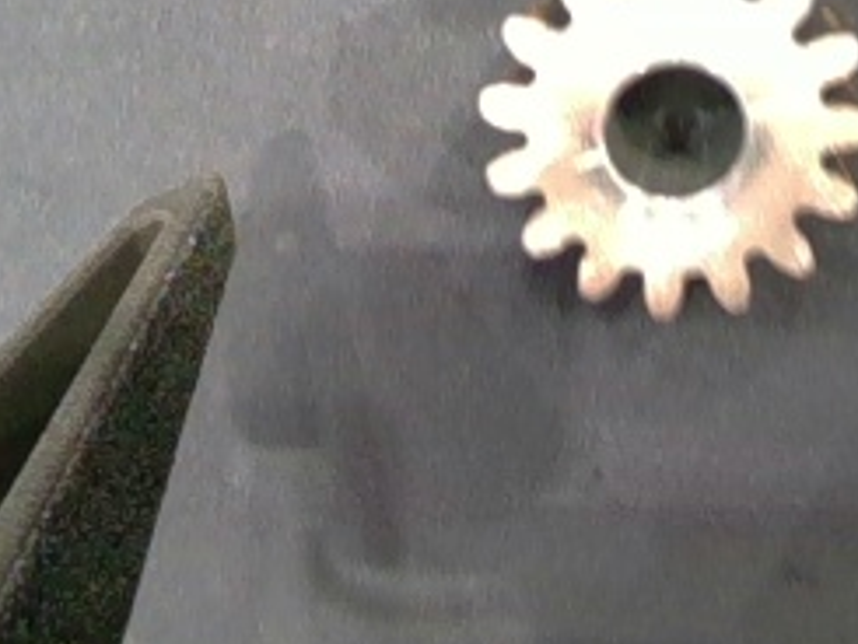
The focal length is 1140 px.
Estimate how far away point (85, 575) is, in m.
0.087
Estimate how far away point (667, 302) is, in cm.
12.8
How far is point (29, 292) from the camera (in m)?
0.164
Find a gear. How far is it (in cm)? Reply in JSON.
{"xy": [684, 134], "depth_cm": 14.4}
